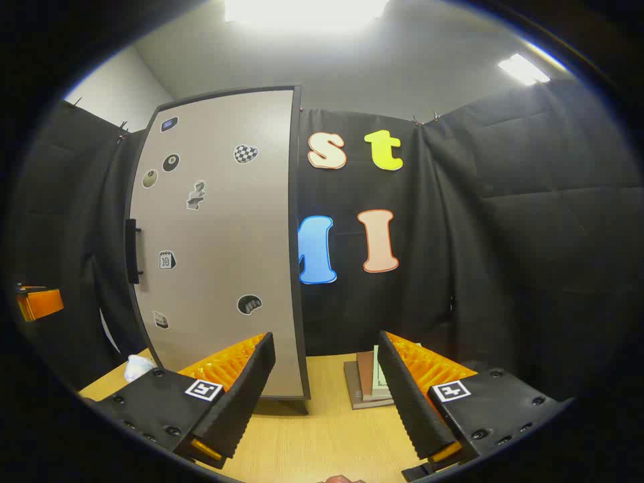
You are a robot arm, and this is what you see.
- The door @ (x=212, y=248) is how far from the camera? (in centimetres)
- Estimated at 35.5 centimetres.
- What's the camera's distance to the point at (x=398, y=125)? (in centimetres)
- 102.6 centimetres.
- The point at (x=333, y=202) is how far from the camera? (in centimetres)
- The depth is 99.7 centimetres.
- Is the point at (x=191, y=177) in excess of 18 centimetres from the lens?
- Yes
